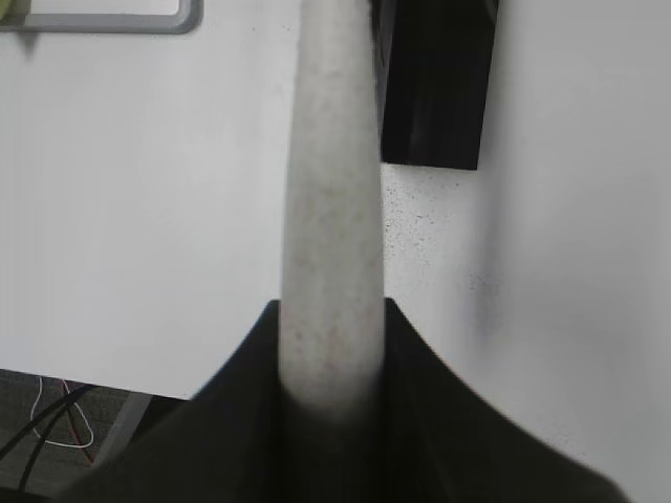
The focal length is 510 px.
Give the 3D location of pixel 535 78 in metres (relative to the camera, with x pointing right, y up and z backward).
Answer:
(0.104, 0.081, -0.273)

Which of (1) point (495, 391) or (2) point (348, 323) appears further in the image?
(1) point (495, 391)

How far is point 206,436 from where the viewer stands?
2.70 inches

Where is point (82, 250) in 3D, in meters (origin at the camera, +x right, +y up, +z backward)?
(-0.164, -0.012, -0.333)

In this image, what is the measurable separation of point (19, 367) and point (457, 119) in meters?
0.33

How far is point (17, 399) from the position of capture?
1.27m

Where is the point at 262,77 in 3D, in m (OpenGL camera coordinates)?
(-0.043, 0.090, -0.299)

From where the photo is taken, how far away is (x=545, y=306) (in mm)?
287

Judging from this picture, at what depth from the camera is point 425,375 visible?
0.278 ft

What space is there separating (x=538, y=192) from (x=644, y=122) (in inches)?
2.42

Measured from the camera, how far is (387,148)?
28.7 cm

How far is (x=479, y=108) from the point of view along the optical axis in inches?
10.91

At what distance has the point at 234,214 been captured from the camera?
31.2 centimetres

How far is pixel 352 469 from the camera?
0.296 feet

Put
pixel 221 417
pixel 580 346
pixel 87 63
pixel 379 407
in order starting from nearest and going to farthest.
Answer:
1. pixel 221 417
2. pixel 379 407
3. pixel 580 346
4. pixel 87 63

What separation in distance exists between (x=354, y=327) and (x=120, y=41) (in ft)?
0.95

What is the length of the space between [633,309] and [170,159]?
277 millimetres

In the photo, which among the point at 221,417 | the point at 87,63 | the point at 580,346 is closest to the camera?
the point at 221,417

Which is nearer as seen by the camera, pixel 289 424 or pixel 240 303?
pixel 289 424

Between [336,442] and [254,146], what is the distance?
237mm

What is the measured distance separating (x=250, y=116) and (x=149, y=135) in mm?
65

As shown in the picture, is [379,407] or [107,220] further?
[107,220]

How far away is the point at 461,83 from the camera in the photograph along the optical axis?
0.28 m
